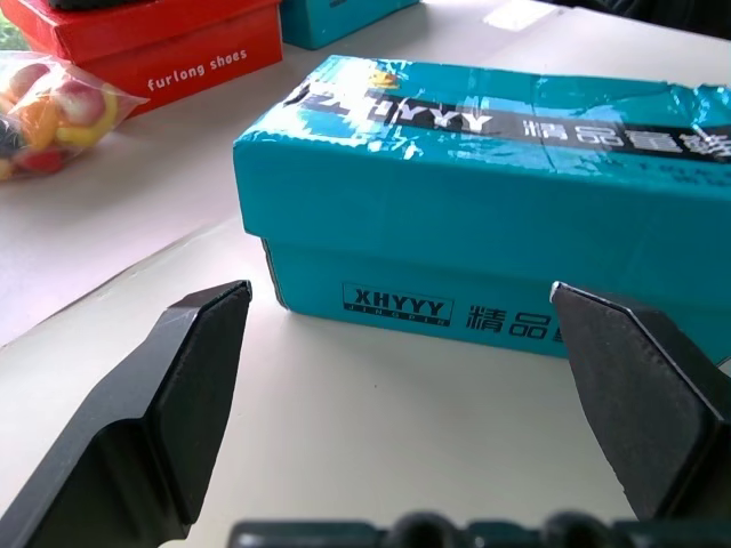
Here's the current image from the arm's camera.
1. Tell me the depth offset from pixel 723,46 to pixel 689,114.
approx. -27.1 cm
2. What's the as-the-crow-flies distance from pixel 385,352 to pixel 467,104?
approx. 11.2 cm
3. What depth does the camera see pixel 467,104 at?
approx. 18.3 cm
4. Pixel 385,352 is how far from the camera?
approx. 20.6 cm
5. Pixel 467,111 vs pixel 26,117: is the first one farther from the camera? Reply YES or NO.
NO
